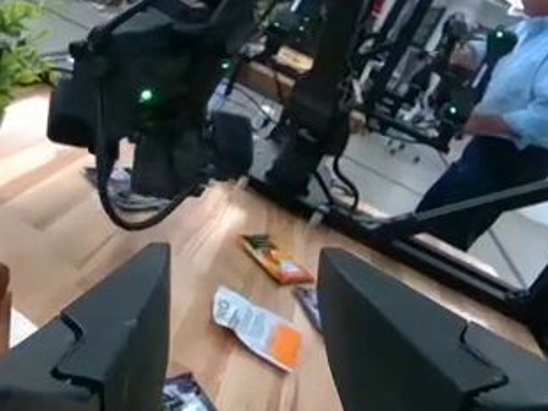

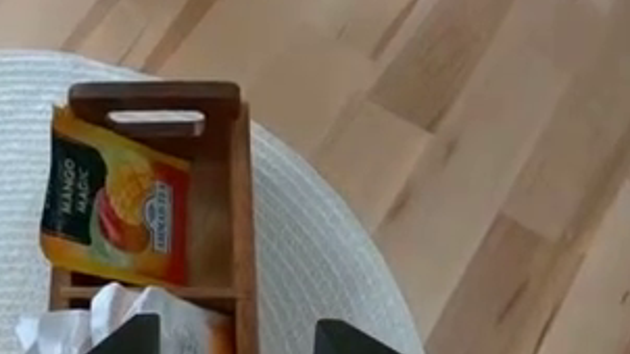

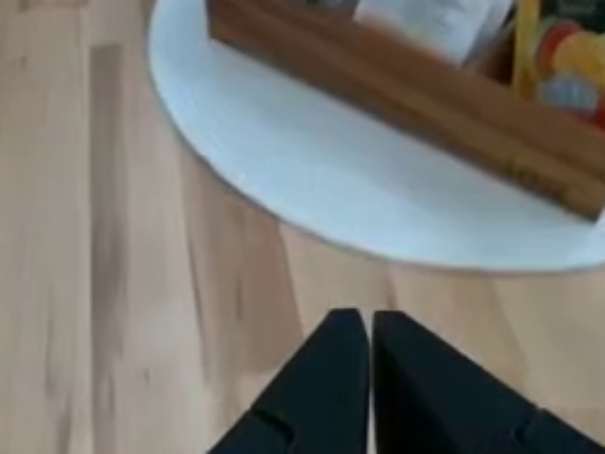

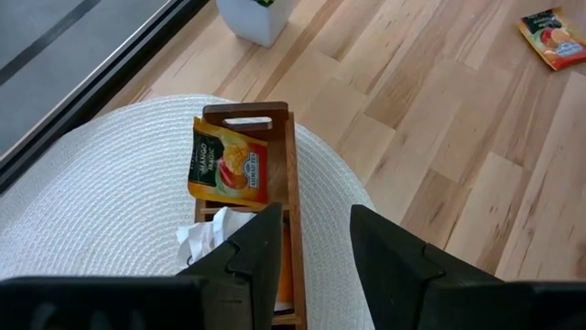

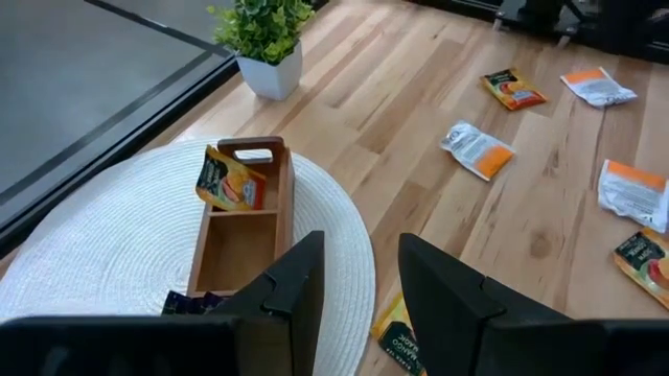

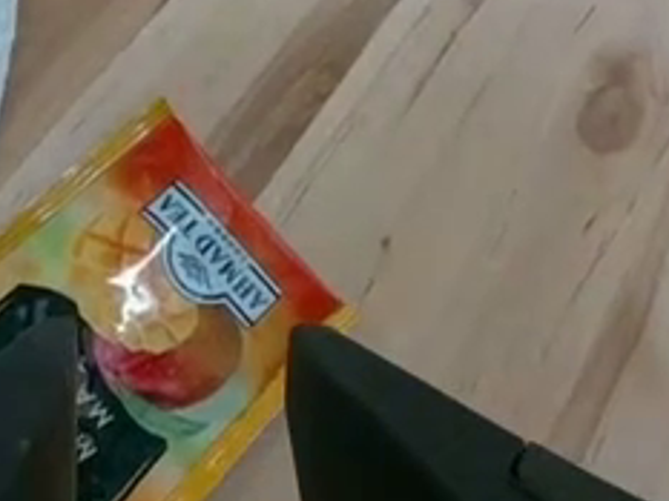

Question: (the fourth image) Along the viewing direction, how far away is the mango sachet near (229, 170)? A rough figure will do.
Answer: 25 centimeters

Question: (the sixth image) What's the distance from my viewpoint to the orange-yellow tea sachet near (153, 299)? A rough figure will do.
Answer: 19 centimeters

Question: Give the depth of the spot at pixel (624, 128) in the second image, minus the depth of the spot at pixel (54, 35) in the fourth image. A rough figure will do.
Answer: -131 centimeters

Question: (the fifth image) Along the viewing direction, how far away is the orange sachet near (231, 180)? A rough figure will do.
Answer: 35 centimeters

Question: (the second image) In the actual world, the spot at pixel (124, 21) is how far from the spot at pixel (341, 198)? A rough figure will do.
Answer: 15 centimeters

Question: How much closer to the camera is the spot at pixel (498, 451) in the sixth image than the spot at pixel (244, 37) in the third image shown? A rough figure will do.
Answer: 37 centimeters

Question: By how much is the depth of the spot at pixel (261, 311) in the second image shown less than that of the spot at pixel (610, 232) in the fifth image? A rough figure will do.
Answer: 5 centimeters

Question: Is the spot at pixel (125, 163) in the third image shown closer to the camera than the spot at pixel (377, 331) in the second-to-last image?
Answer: no

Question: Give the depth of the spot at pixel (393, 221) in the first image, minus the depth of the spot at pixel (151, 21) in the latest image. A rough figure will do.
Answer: 63 centimeters

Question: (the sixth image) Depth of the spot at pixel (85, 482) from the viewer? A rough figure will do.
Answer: 17 centimeters

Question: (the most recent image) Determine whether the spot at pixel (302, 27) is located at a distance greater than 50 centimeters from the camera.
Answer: no

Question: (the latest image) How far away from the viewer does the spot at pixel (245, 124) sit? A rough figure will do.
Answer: 21 centimeters

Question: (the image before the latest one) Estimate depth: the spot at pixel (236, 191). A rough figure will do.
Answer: 35 centimeters

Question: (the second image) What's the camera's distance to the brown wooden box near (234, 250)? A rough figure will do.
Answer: 27 centimeters

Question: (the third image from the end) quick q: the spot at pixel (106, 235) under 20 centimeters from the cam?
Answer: no

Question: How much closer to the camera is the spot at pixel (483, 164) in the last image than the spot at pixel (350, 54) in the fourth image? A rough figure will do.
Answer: 10 centimeters

